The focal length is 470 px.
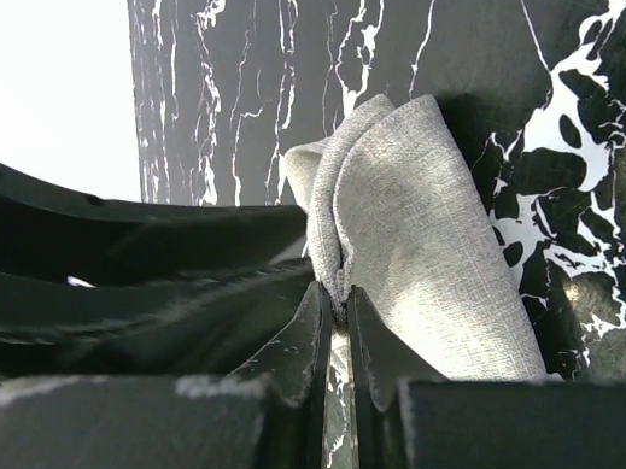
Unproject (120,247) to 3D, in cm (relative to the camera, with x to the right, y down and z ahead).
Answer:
(-6.9, 0.5, 17.4)

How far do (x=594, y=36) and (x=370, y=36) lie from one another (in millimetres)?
92

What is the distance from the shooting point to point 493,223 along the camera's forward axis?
154 mm

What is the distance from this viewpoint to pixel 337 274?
0.138 meters

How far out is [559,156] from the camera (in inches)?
5.08

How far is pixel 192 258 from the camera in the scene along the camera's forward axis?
188 millimetres

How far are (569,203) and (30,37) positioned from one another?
579 mm

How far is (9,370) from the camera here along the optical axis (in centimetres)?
11.9

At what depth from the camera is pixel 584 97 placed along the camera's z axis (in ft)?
0.391

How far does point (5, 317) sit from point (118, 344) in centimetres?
2.7

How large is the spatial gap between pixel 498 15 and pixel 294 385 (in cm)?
12.4

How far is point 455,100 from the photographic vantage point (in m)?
0.157

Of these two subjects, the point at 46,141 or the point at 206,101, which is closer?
the point at 206,101

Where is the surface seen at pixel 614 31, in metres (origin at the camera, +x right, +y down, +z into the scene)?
(0.074, -0.050, 0.109)

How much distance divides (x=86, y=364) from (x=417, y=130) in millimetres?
116

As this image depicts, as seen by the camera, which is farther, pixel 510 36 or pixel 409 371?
pixel 510 36

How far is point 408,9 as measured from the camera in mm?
166

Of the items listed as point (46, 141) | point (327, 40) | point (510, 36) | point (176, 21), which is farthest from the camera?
point (46, 141)

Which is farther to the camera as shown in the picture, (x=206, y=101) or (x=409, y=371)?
(x=206, y=101)

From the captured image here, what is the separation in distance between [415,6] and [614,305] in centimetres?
11.7

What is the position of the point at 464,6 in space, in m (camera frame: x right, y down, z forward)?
(0.048, -0.073, 0.145)

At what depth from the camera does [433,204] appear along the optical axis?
147 mm

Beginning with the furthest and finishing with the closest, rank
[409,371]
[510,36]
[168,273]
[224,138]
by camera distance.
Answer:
[224,138]
[168,273]
[510,36]
[409,371]
